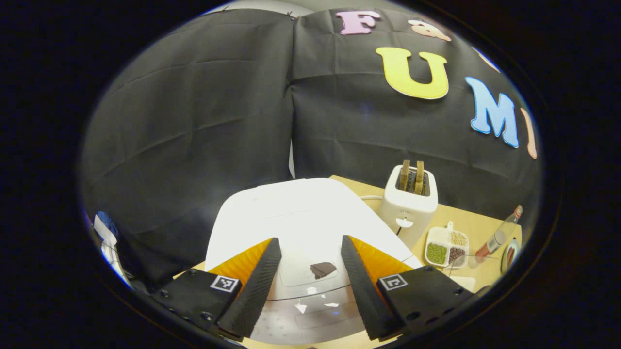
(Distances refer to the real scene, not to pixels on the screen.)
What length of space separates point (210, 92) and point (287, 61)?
49.1 centimetres

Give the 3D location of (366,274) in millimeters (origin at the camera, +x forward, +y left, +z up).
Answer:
(82, -38, -77)

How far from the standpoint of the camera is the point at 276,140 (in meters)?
0.796

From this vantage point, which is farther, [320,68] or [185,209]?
[320,68]

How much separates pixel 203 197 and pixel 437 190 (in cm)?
112.8

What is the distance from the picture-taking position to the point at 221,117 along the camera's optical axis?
1.844 feet

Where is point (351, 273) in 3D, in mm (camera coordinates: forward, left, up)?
(100, -33, -90)

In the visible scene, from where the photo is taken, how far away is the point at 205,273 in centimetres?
6.3

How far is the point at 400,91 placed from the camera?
498 mm

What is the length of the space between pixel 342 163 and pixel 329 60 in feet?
2.170

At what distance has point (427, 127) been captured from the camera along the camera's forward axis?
0.498m

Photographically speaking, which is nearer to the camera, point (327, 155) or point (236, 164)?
point (236, 164)

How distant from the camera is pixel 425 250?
339 millimetres

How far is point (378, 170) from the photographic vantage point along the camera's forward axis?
733 mm

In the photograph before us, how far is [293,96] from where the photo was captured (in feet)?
2.595

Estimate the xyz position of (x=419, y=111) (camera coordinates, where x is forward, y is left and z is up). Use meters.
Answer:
(0.489, -0.468, 0.318)

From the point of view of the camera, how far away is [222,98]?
1.728 feet

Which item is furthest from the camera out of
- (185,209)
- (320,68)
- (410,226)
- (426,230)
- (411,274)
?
(320,68)

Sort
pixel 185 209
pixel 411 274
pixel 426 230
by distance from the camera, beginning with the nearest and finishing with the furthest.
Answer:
pixel 411 274 < pixel 426 230 < pixel 185 209

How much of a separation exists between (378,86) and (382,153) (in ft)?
1.227

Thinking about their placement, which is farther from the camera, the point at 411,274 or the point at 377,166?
the point at 377,166

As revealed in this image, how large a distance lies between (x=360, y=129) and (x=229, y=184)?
0.709 metres

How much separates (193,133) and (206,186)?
285 millimetres
